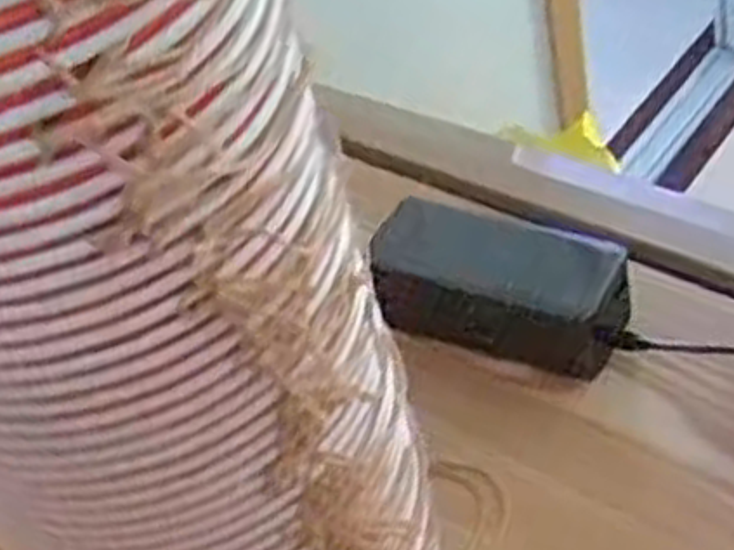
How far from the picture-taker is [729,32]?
2.26 m

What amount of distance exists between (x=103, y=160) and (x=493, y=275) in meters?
0.33

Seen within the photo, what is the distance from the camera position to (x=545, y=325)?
62.1cm

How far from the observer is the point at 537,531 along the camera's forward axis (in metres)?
0.57

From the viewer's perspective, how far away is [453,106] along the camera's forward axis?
170.3 cm

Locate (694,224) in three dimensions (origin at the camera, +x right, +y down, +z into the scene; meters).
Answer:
(0.182, -0.029, 0.698)

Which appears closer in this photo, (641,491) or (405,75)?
(641,491)

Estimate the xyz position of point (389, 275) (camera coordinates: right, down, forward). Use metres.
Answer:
(0.012, 0.000, 0.632)

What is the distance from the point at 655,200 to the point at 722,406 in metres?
0.17

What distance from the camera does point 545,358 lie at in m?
0.63

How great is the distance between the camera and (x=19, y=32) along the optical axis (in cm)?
30.7

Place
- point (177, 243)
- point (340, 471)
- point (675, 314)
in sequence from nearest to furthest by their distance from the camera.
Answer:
point (177, 243) < point (340, 471) < point (675, 314)

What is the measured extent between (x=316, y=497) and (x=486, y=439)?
18.2 cm

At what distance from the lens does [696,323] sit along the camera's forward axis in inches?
24.80

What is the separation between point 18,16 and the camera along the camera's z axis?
30.5 cm

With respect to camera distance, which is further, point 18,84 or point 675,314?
point 675,314

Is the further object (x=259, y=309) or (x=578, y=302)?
(x=578, y=302)

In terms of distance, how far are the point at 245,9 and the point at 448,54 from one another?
1321mm

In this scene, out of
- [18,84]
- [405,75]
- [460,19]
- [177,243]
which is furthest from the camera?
[405,75]

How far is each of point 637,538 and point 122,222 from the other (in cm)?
30.7

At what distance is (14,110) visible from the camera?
0.32m

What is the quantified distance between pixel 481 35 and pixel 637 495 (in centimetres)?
107.9

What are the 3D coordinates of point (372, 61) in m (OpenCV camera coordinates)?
(0.011, -0.290, 1.787)
